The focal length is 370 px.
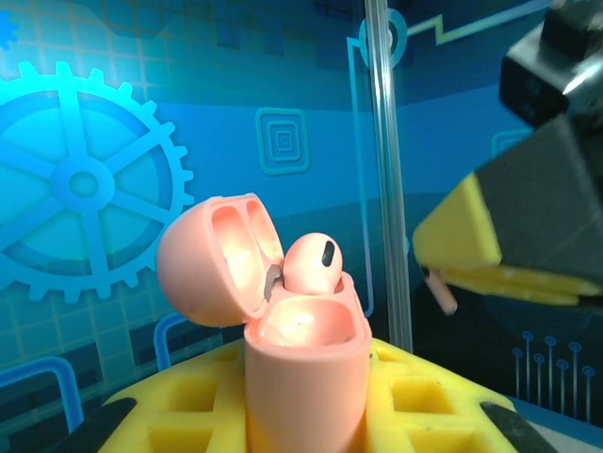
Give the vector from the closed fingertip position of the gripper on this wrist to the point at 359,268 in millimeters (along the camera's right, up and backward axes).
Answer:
(125, -58, -708)

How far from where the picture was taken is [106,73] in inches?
18.32

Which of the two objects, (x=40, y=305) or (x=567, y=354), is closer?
(x=40, y=305)

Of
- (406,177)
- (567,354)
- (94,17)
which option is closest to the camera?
(94,17)

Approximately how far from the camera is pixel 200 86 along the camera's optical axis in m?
0.55

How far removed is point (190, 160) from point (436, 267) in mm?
466

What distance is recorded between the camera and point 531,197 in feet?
0.40

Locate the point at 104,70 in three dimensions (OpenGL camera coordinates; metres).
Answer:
(-0.251, 0.198, -0.463)

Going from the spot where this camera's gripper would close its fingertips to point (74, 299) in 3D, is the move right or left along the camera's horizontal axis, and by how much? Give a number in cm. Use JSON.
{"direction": "left", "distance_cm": 28.0}

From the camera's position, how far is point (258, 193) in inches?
24.61

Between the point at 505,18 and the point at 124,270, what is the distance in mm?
734

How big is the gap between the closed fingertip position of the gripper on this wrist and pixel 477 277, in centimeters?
9.5

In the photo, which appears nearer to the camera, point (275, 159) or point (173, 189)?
point (173, 189)

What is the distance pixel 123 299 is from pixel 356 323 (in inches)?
19.46

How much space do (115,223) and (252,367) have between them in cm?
48.4

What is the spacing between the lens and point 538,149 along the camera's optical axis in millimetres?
127

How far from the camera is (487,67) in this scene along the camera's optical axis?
2.145 ft

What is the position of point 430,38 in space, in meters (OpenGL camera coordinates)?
(0.256, 0.373, -0.724)

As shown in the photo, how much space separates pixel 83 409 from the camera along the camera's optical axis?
1.491 ft

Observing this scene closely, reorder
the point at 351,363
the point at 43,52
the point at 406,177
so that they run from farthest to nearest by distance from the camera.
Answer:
the point at 406,177, the point at 43,52, the point at 351,363

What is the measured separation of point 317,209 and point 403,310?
34.3 centimetres

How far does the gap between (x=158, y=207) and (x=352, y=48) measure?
1.728 ft

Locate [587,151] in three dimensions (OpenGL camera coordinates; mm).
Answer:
(101, 26, -128)

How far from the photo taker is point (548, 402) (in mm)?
676

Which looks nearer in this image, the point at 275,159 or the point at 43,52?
the point at 43,52

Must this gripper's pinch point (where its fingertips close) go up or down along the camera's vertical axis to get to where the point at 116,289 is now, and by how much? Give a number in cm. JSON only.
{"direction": "down", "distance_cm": 4.9}

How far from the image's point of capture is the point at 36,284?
421 mm
